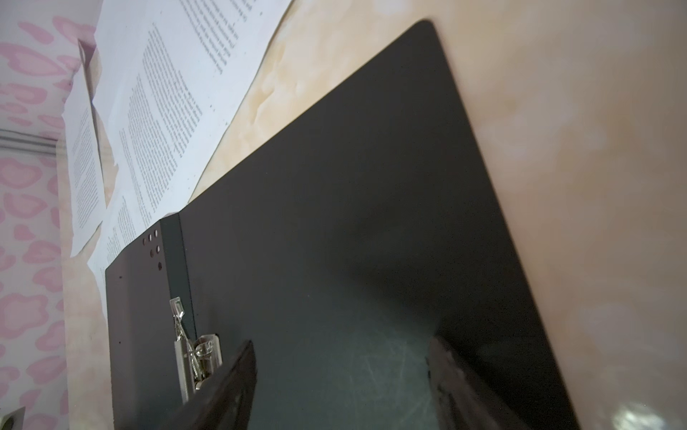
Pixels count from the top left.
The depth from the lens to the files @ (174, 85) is twenty centimetres.
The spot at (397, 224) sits ten centimetres from the camera.
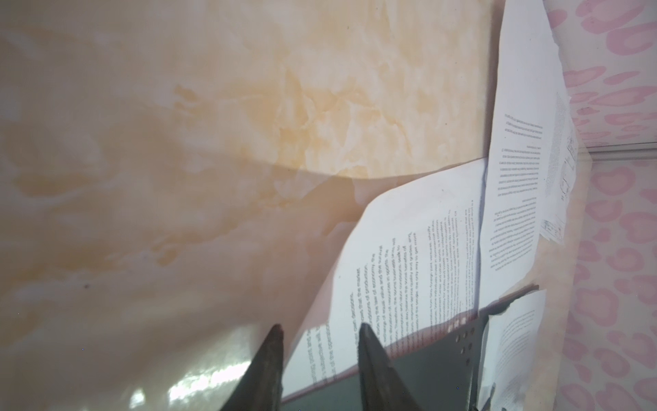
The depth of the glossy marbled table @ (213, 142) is nine centimetres.
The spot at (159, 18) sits eight centimetres from the camera.
